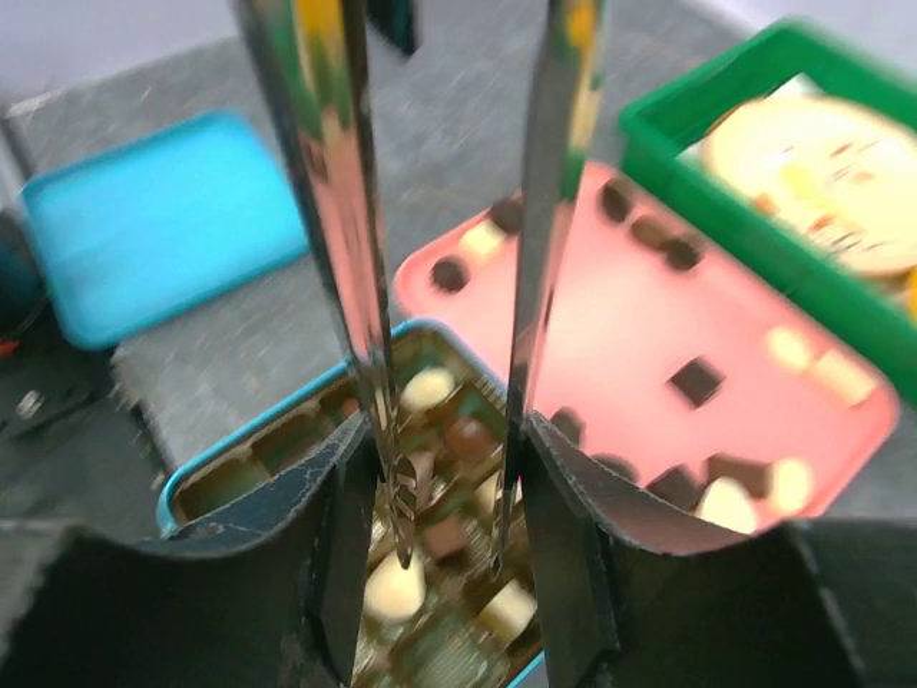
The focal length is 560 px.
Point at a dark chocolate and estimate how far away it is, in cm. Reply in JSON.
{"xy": [695, 380], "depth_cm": 37.2}
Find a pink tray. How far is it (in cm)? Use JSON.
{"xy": [632, 318], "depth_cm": 40.9}
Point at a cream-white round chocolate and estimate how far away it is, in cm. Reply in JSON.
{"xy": [396, 591], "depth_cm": 29.2}
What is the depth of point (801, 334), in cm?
39.5
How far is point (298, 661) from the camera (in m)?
0.070
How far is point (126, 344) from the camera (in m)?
0.388
